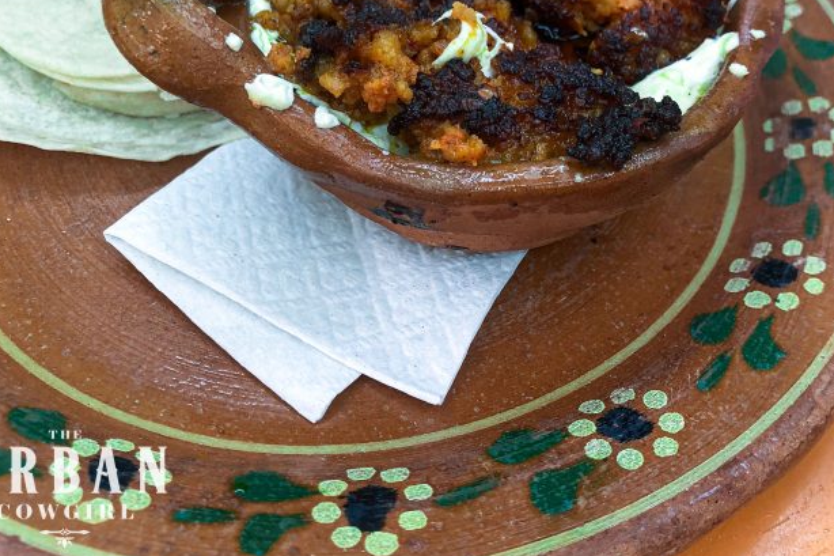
What distance is there between the folded napkin at (309, 279) and the bowl handle at (182, 21) in cm? Leave out the unit. Answer: 7.4
